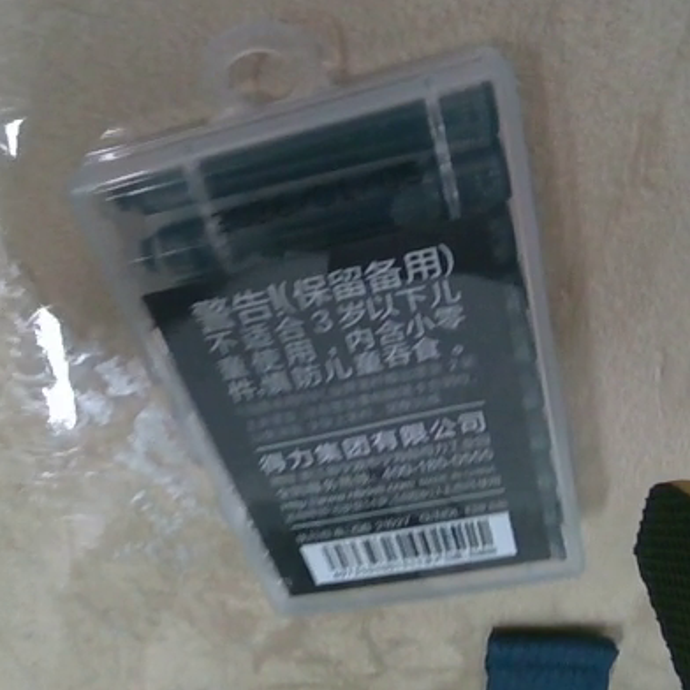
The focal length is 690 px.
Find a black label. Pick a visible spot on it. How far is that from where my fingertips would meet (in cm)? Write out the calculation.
Where the fingertips would meet: pixel (301, 520), depth ≈ 9.4 cm
Black label: pixel (338, 345), depth ≈ 9.6 cm
Ahead = object depth − fingertip depth = 9.6 − 9.4 = 0.2 cm
Right of the fingertips ≈ 0.5 cm
Down from the fingertips ≈ -2.4 cm
Total distance = √(ahead² + right² + down²) = √(0.2² + 0.5² + (-2.4)²) = 2.5 cm
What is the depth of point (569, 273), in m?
0.098
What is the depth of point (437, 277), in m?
0.089
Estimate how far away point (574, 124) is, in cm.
8.8
